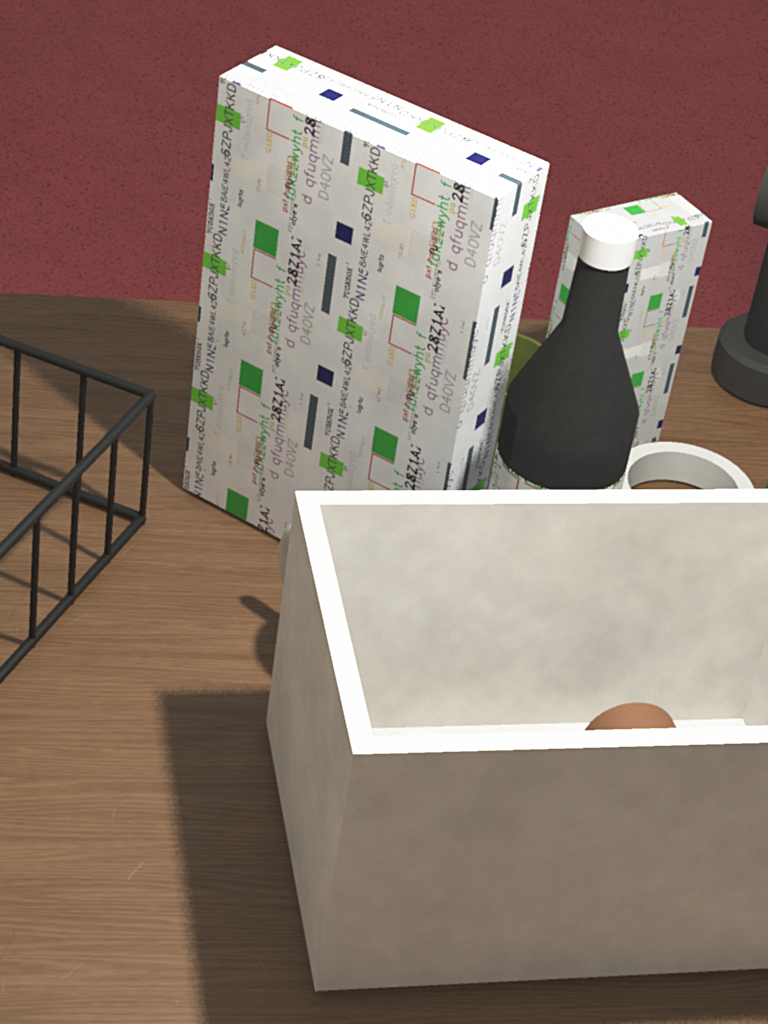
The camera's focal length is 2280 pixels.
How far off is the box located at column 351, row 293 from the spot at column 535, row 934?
0.39 m
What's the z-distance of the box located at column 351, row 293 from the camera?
1.33 m
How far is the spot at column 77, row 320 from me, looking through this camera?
1.64 m
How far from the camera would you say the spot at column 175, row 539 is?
1.45 m
